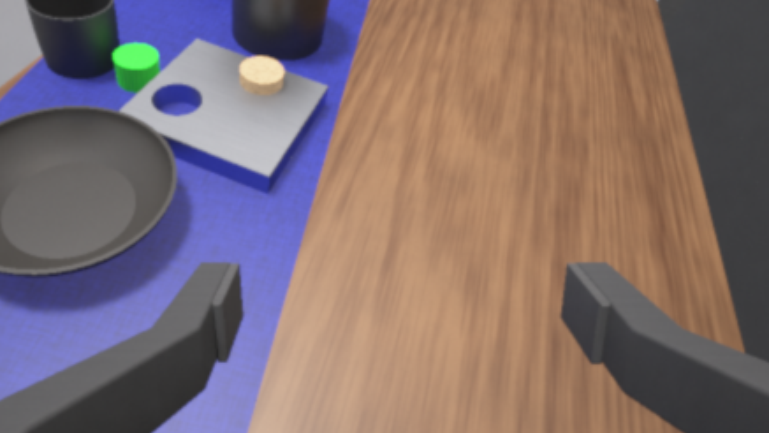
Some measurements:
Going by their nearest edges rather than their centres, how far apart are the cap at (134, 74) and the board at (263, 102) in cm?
Approximately 0.5 centimeters
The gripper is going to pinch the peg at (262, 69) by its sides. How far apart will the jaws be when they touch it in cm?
Approximately 3.2 centimeters
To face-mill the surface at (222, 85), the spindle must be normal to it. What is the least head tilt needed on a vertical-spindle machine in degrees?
Approximately 0 degrees
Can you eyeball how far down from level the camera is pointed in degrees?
Approximately 49 degrees
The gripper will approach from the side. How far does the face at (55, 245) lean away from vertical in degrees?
Approximately 90 degrees
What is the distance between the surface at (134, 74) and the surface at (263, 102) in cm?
Approximately 9.3 centimeters
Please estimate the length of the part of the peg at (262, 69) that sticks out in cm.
Approximately 1.1 centimeters
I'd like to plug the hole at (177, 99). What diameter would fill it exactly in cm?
Approximately 3.4 centimeters
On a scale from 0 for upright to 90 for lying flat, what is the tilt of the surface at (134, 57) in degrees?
Approximately 90 degrees
